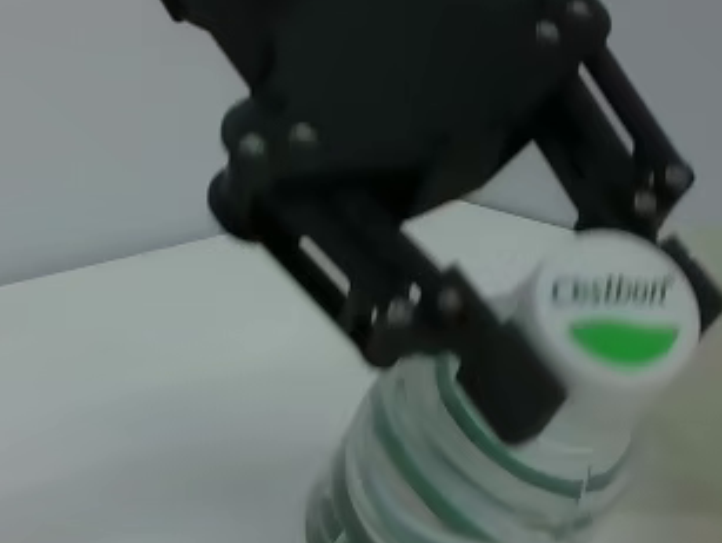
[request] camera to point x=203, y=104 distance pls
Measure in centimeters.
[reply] Roughly 87.5 cm from the viewpoint.
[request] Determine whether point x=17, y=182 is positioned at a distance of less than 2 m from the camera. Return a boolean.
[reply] true
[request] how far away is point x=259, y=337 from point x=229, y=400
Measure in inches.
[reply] That's roughly 3.3 in.
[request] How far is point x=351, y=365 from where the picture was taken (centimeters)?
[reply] Looks like 63.1 cm.
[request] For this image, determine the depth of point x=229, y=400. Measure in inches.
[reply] 23.8 in from the camera.
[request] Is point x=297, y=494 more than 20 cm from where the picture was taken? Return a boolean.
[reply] true
